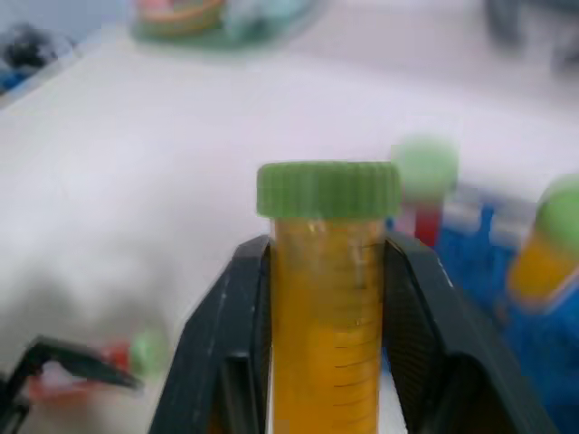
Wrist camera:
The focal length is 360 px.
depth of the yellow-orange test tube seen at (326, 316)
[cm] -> Around 8.1 cm.
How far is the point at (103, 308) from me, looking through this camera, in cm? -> Around 30.0 cm.
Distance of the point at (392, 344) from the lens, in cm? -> Around 8.2 cm.
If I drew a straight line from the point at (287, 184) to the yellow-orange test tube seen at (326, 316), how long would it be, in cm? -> Around 3.1 cm.
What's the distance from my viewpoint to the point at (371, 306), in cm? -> Around 8.4 cm.
